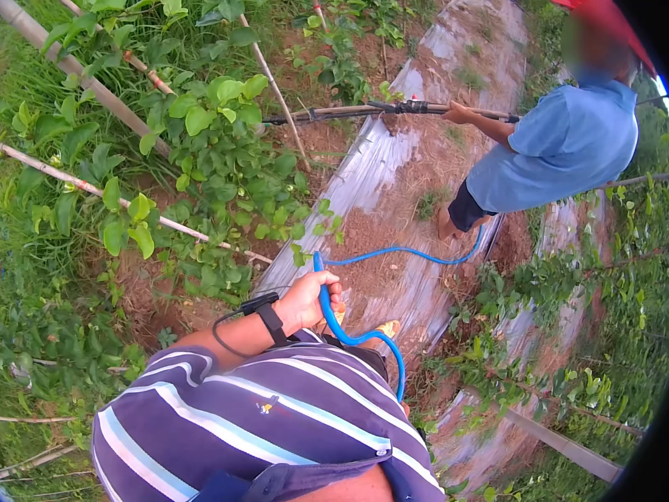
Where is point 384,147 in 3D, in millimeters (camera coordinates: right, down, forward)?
(308, -596, 1406)

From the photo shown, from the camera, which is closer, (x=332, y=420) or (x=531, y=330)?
(x=332, y=420)

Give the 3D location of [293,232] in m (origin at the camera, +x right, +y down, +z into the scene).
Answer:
(-0.173, -0.078, 1.094)

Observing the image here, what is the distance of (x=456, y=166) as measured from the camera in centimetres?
152.3

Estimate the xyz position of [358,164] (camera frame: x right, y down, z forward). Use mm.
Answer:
(139, -463, 1335)

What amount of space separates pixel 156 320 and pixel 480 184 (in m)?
1.599

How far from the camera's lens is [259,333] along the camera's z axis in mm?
385

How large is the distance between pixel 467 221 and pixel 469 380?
32.75 inches

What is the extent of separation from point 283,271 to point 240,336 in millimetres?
817

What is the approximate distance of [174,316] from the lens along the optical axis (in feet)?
3.633

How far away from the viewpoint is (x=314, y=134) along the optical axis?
4.227 ft

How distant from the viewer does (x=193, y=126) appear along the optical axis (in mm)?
411

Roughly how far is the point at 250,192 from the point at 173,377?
0.740 m

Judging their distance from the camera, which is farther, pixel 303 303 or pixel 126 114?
pixel 126 114

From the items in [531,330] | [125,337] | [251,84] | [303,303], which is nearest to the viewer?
[303,303]

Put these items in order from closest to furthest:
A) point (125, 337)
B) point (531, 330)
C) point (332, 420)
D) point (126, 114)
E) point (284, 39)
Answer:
1. point (332, 420)
2. point (126, 114)
3. point (125, 337)
4. point (284, 39)
5. point (531, 330)

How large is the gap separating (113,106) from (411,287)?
160.0cm

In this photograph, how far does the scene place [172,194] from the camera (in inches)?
41.61

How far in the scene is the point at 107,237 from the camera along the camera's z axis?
1.231 ft

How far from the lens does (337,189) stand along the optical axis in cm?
130.8

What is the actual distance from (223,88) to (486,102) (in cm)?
216.1

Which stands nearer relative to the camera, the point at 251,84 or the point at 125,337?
the point at 251,84

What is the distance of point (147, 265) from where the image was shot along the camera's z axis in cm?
104.7
